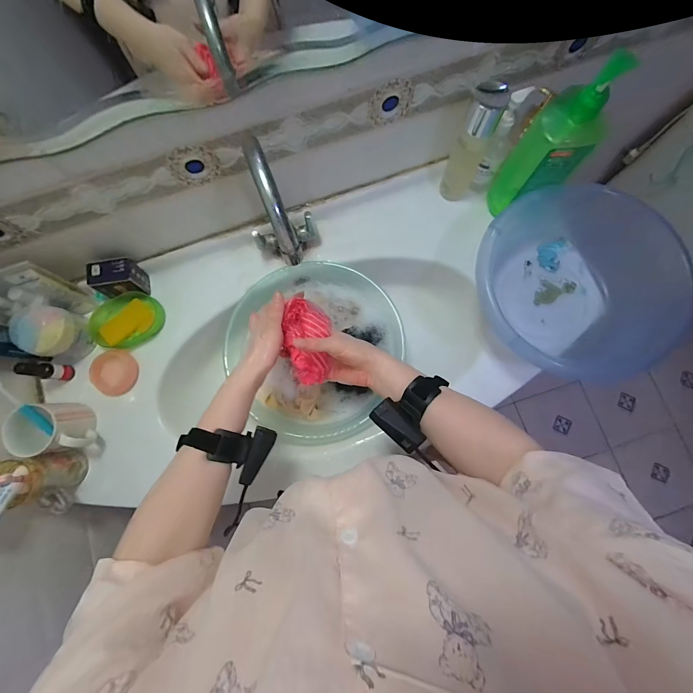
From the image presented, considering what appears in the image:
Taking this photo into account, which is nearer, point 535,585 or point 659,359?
point 535,585

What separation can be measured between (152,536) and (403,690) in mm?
265

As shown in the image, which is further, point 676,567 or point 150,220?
point 150,220

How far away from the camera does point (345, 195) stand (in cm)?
61.2

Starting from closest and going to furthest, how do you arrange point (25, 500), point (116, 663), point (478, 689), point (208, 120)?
1. point (478, 689)
2. point (116, 663)
3. point (208, 120)
4. point (25, 500)

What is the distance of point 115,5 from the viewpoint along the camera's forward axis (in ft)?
1.621

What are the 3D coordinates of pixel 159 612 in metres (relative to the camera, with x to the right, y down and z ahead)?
(-0.154, 0.220, 0.262)

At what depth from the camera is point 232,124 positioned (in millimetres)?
412

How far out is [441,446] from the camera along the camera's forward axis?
1.243 feet

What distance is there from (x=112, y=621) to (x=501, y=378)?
0.575 meters

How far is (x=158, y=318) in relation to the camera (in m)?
0.600

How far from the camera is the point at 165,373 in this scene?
0.590 m

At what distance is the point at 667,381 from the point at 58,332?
6.112 feet

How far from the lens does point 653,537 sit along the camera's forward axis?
0.198 meters

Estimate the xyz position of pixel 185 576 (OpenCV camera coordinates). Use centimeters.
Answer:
(-15.4, 21.9, 30.2)

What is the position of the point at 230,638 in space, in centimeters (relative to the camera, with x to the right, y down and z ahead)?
(-7.5, 19.0, 20.6)

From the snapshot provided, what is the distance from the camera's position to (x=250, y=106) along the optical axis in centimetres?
39.5

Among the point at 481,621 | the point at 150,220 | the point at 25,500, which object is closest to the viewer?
the point at 481,621

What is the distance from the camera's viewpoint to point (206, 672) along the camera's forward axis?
0.190 metres

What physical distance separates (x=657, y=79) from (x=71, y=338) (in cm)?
128.5

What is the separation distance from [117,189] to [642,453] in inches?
71.95

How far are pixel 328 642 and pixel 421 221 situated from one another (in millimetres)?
609
